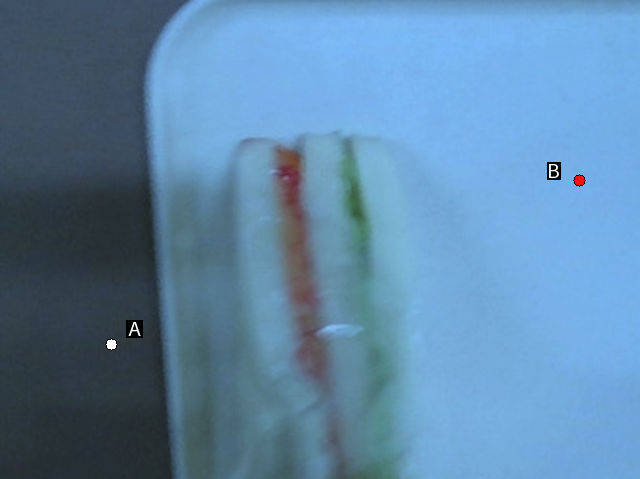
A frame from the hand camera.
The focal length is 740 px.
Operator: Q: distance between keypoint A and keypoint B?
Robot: 174 mm
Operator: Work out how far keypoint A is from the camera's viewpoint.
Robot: 263 mm
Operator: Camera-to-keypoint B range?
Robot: 256 mm
